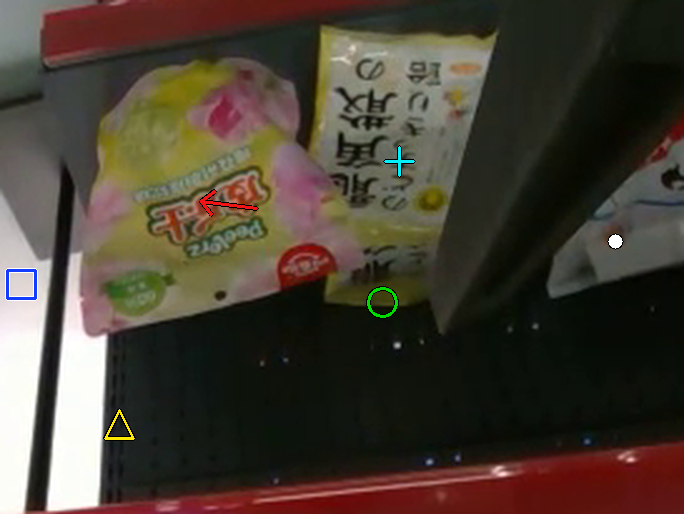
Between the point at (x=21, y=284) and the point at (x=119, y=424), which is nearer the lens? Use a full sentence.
Between the point at (x=21, y=284) and the point at (x=119, y=424), the nearer to the camera turns out to be the point at (x=119, y=424).
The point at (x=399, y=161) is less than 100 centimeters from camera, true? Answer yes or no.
yes
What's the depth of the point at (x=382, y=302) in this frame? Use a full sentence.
The point at (x=382, y=302) appears at a camera distance of 78.0 centimeters.
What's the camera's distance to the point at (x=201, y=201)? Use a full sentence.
The camera's distance to the point at (x=201, y=201) comes out to 52.8 centimeters.
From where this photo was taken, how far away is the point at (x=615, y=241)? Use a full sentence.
From the lens, the point at (x=615, y=241) is about 71.6 centimeters away.
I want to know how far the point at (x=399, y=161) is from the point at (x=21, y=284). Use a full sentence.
The distance of the point at (x=399, y=161) from the point at (x=21, y=284) is about 83.6 centimeters.
